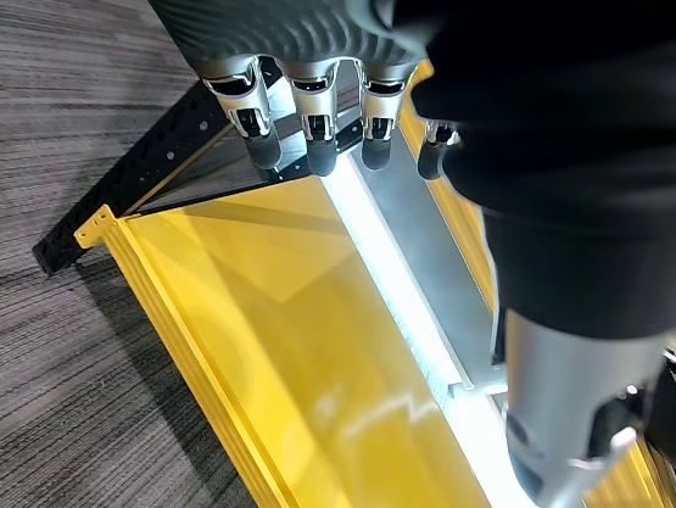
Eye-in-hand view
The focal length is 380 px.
I wonder if the spot at (158, 274) is further away from the camera than the spot at (150, 458). Return a boolean.
False
I wonder if the spot at (182, 232) is further away from the camera than the spot at (502, 243). Return a boolean.
True
I wonder if the spot at (268, 352) is further away from the camera than the spot at (219, 91). Return a boolean.
True
How far off is the spot at (502, 243) from the spot at (219, 91)?
4.2 inches
Now find how far the spot at (158, 274) is from the spot at (605, 413).
17.3 inches
